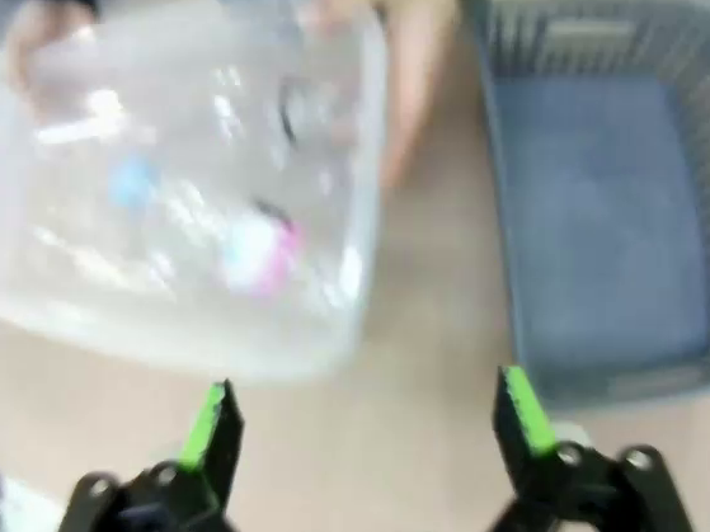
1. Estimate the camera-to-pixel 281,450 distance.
0.415 metres
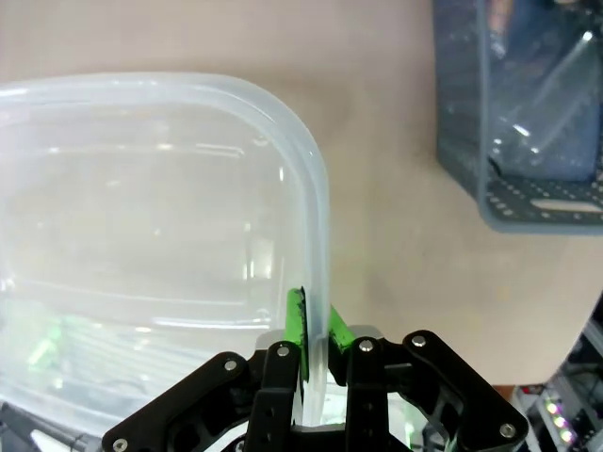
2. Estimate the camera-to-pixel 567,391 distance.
1.086 metres
